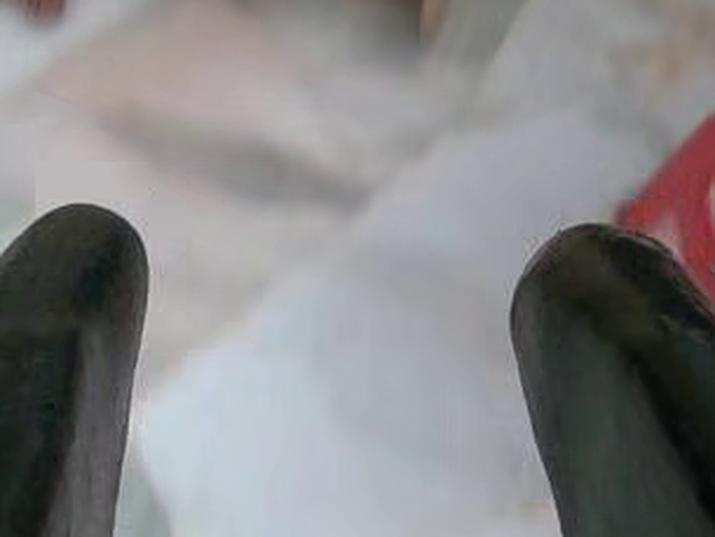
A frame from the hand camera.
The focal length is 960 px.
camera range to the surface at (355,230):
0.808 meters
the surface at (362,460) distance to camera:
0.720 meters
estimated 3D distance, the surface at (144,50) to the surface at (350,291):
0.310 meters
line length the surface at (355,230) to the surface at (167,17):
0.287 meters
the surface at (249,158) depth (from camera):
0.831 meters
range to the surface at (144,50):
0.872 meters
